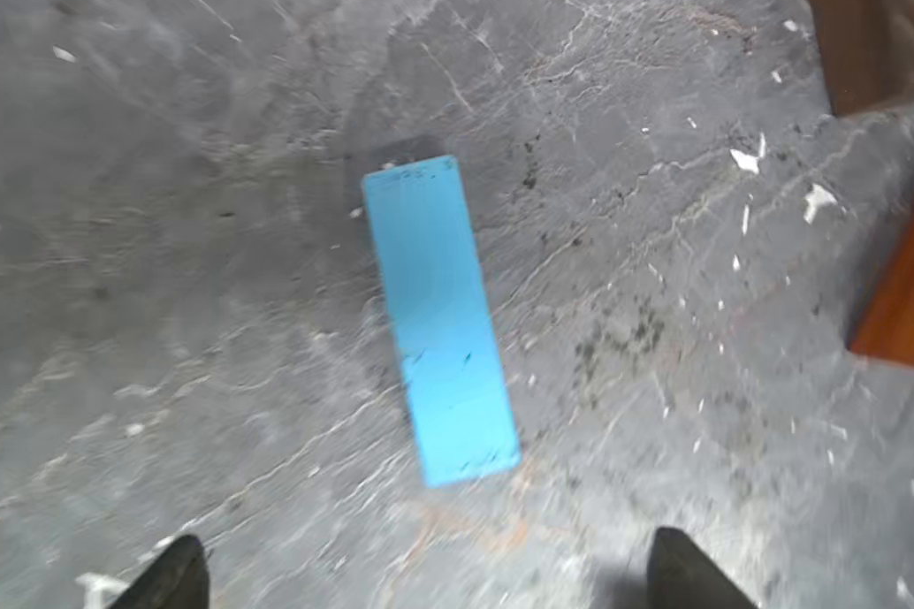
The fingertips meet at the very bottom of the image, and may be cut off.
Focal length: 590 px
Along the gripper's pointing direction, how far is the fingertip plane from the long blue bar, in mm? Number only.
80
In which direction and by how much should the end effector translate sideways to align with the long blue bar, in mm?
4 to the right
